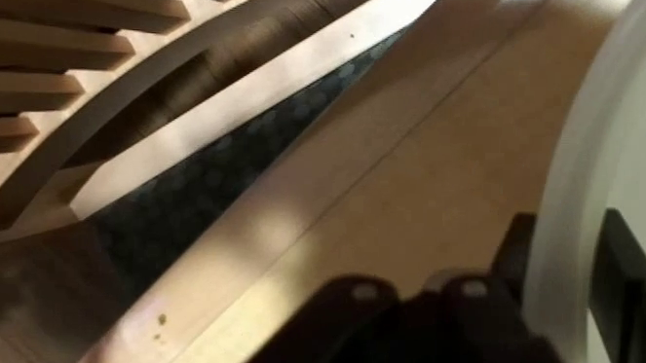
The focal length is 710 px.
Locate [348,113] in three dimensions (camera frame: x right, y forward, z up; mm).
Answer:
(9, 244, 23)

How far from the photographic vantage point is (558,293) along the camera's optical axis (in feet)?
0.445

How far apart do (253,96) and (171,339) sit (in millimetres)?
348

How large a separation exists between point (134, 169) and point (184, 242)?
0.281 ft

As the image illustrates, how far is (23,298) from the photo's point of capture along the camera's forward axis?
1279 mm

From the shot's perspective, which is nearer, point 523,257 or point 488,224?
point 523,257

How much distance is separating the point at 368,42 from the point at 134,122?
0.237 meters

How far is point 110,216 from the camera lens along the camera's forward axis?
65.5 cm

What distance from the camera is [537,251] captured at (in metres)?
0.137

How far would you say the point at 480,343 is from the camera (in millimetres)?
104

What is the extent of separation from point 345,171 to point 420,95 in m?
0.037

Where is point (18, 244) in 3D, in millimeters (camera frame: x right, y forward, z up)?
(-249, 638, -53)

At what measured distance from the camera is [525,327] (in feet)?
0.349

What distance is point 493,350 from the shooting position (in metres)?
0.102

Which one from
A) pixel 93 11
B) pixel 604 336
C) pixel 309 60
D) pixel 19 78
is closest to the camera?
pixel 604 336

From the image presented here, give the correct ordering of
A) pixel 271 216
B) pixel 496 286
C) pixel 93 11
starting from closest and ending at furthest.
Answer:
pixel 496 286
pixel 271 216
pixel 93 11

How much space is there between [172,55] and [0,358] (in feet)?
3.247

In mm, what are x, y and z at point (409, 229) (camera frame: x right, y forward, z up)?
(30, 240, -16)

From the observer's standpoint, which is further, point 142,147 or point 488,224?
point 142,147

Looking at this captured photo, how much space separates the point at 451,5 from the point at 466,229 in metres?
0.074

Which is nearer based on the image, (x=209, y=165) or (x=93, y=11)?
(x=93, y=11)

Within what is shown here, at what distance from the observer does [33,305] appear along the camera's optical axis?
127.8 cm

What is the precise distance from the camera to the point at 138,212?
2.095 ft
